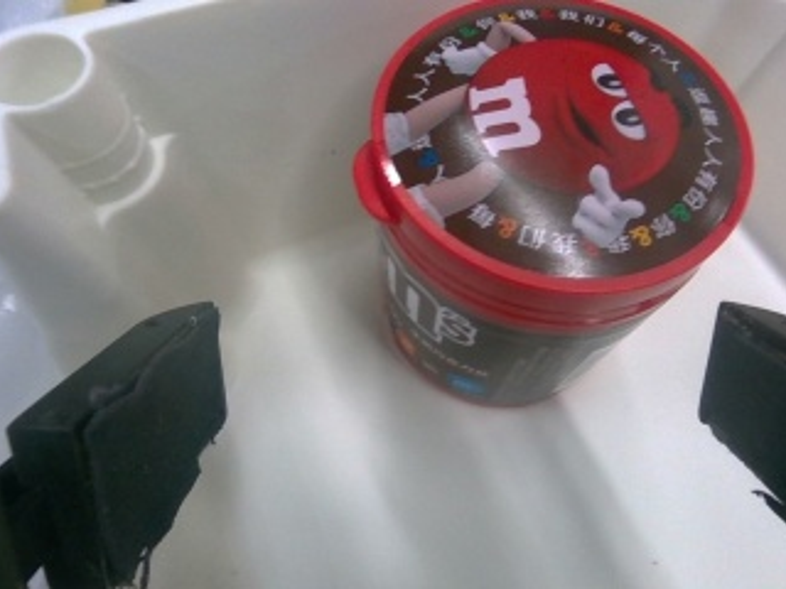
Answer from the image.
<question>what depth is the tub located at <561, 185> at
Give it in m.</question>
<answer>Estimated at 0.081 metres.</answer>
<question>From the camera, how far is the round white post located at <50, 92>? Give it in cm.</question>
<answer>It's roughly 8.4 centimetres from the lens.</answer>
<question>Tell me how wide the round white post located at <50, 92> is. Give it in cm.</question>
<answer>Approximately 1.6 centimetres.</answer>
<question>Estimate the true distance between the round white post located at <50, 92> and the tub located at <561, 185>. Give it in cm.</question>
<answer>About 8.2 centimetres, straight-line.</answer>
